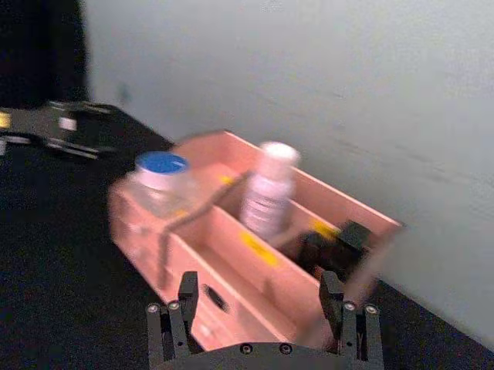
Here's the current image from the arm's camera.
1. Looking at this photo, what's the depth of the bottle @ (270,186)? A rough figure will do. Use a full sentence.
The camera depth at the bottle @ (270,186) is 0.29 metres.
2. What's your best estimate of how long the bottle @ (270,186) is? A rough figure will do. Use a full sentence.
Taking its longest dimension, the bottle @ (270,186) measures about 0.10 metres.
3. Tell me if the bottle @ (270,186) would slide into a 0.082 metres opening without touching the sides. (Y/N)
Y.
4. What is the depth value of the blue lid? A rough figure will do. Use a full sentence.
From the viewpoint of this photo, the blue lid is 0.33 metres away.
